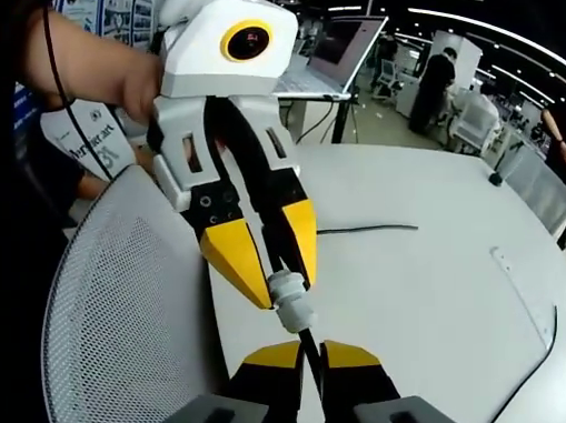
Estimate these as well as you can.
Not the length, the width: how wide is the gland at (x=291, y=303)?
roughly 17 millimetres
